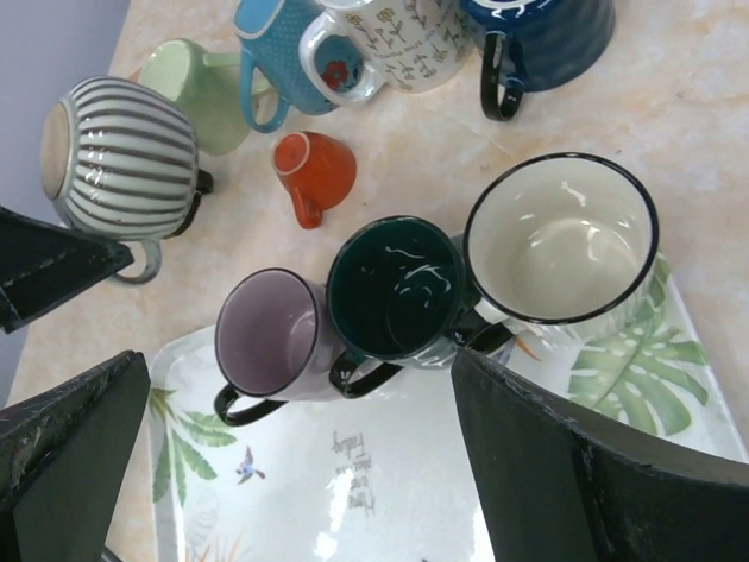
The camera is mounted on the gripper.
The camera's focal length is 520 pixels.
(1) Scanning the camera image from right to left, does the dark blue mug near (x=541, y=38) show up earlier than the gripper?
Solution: Yes.
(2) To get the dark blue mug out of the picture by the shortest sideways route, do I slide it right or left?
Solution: Right.
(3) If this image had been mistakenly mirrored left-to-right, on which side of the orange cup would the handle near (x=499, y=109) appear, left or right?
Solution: Left.
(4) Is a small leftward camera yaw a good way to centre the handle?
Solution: No.
